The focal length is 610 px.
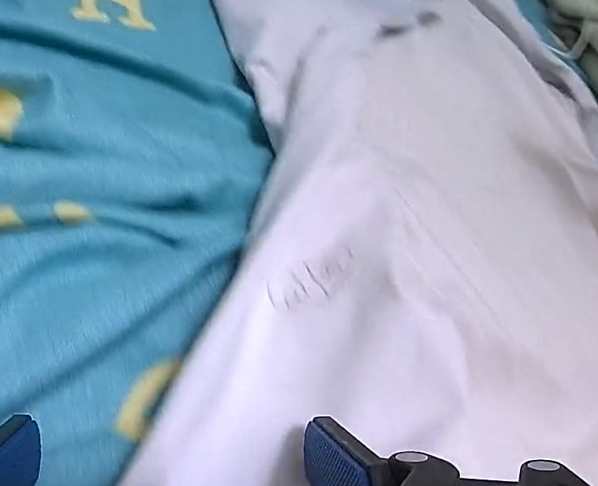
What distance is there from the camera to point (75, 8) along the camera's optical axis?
0.935 feet

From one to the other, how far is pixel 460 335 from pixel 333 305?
0.061m

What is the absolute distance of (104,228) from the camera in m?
0.205

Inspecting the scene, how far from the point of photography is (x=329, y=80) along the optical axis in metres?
0.301

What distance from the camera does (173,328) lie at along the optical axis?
0.683 feet

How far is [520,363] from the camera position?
0.268m

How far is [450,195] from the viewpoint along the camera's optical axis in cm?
31.0

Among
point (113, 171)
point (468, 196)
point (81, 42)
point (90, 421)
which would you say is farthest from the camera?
point (468, 196)

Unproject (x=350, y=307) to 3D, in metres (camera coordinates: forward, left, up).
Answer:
(0.230, -0.020, -0.024)

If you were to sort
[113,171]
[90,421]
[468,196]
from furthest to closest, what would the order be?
[468,196] > [113,171] > [90,421]

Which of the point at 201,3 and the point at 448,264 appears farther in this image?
the point at 201,3

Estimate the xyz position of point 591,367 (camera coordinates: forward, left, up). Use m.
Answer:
(0.301, -0.163, -0.064)

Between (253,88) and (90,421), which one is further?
(253,88)

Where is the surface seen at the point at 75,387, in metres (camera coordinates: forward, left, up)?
(0.180, 0.070, -0.046)

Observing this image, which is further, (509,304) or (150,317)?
(509,304)

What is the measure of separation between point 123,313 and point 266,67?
165 millimetres

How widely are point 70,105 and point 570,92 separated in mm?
482

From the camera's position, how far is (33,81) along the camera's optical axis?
8.41 inches

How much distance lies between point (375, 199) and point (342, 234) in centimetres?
3.3

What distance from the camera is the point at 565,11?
2.490 ft

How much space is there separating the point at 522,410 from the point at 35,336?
0.673 feet

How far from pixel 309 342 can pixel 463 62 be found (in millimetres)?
301

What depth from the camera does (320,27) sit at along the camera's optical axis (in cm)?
34.3
